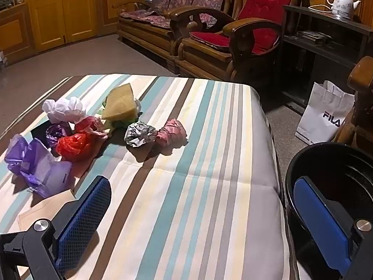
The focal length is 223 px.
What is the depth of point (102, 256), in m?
0.205
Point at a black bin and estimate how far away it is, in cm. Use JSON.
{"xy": [346, 182], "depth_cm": 39.0}
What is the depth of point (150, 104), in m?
0.487
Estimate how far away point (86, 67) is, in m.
2.386
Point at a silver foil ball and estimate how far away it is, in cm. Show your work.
Position in the image: (139, 132)
Opposite edges: (134, 147), (145, 123)
Apparent size = sqrt((145 - 134)^2 + (147 - 123)^2) = 26 px
Physical size: about 4.3 cm
Depth = focal length * physical size / apparent size = 223 * 4.3 / 26 = 36.9 cm
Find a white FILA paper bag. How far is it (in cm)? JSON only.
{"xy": [324, 113], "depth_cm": 118.0}
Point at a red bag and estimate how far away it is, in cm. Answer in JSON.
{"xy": [72, 145], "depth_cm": 30.4}
